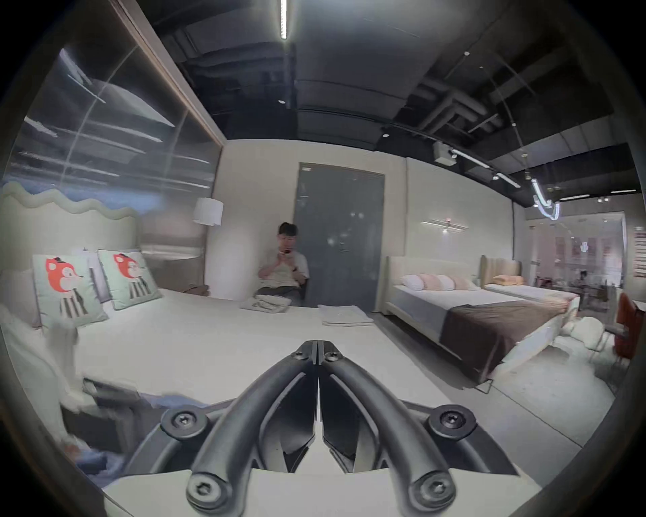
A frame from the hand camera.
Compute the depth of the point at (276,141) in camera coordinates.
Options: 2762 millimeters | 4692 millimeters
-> 2762 millimeters
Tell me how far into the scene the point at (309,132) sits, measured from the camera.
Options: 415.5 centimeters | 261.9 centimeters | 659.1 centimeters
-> 261.9 centimeters
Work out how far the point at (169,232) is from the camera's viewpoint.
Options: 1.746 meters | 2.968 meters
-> 1.746 meters
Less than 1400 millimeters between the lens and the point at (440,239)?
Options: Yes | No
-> No
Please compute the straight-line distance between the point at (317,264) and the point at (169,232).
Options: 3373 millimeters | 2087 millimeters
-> 2087 millimeters
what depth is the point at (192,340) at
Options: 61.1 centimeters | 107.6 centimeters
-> 61.1 centimeters
